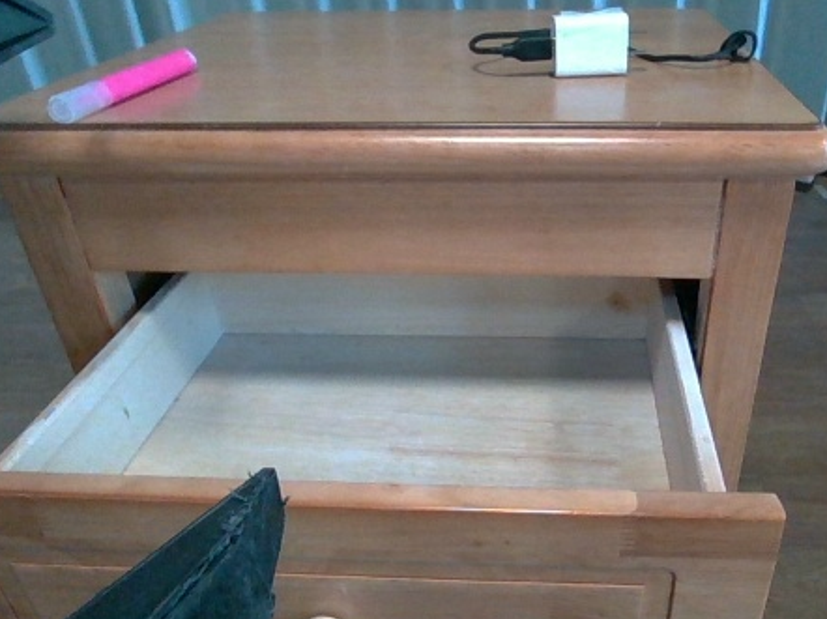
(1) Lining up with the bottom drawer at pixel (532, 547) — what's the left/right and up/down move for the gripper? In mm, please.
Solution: 1 millimeter left; 150 millimeters down
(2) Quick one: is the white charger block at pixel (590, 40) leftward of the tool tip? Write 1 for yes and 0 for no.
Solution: 0
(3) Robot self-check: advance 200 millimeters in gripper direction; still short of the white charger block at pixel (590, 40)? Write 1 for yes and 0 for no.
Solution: 1
